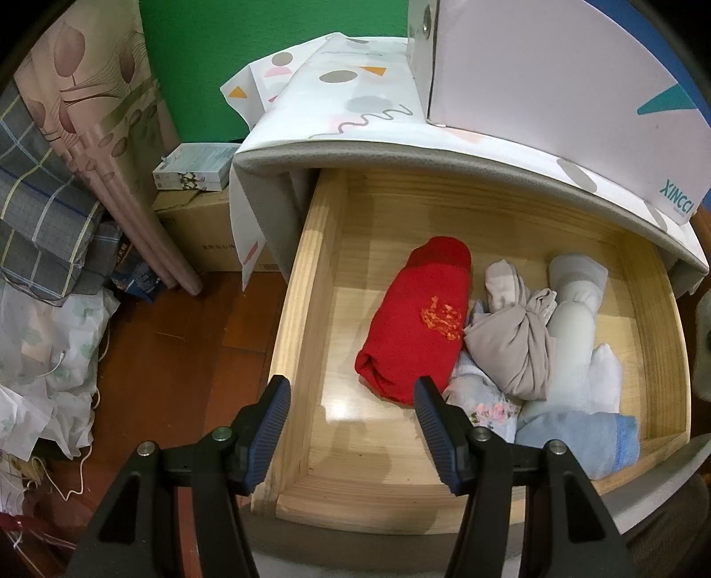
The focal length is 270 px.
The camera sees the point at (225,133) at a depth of 0.46 m.
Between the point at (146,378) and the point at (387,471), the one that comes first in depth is the point at (387,471).
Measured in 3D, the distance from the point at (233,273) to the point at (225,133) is 0.34 m.
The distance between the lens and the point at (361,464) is 0.18 m.
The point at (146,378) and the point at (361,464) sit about 0.62 m from each other.
